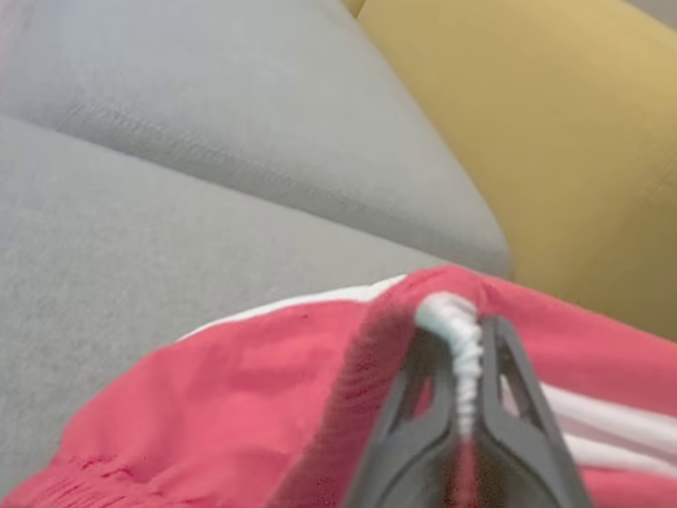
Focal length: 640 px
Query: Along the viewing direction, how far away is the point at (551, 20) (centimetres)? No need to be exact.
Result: Maybe 99 cm.
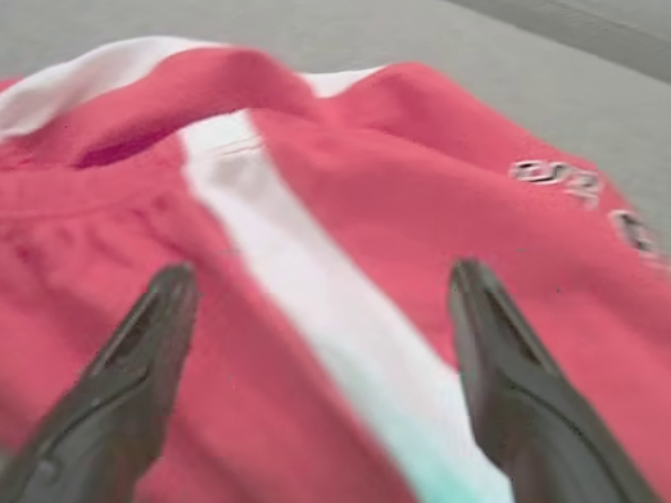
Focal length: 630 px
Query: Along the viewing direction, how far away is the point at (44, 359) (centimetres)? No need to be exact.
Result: Maybe 14 cm.
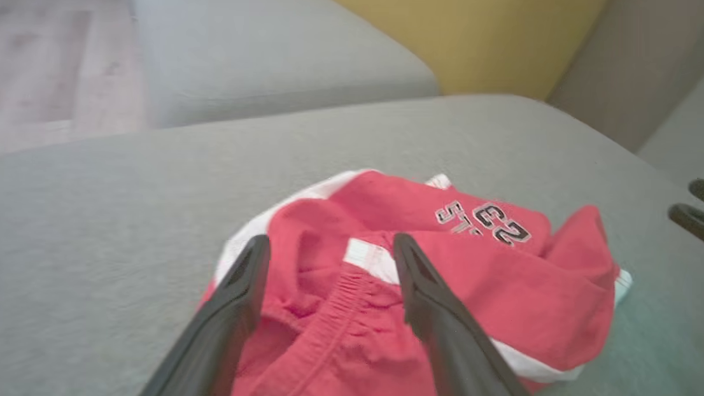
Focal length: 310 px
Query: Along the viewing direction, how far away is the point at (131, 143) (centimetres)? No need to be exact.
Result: Maybe 29 cm.
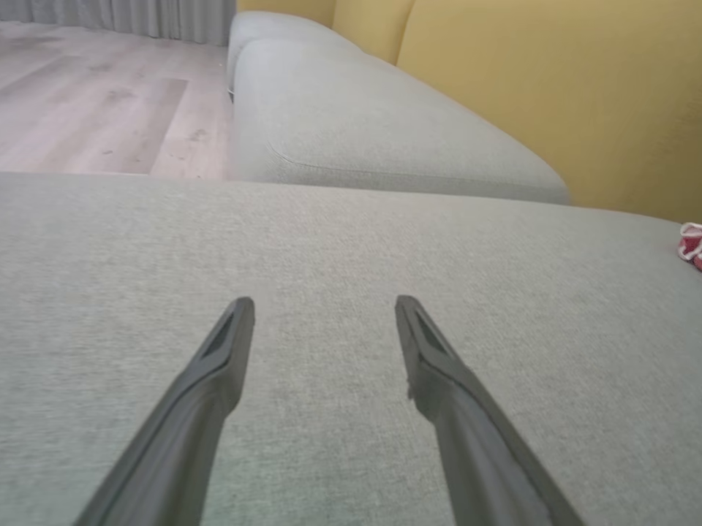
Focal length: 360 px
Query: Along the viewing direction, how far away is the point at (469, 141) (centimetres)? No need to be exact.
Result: Maybe 64 cm.
